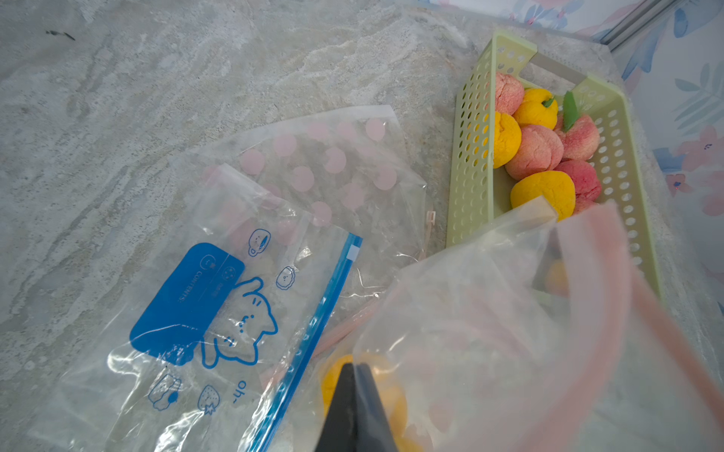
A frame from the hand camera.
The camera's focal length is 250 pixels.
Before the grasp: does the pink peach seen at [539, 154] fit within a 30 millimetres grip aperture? no
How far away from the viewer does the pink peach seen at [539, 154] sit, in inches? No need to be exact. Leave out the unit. 12
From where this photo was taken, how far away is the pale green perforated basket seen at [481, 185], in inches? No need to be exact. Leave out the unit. 10
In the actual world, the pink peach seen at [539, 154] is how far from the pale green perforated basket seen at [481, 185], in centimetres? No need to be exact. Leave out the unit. 13
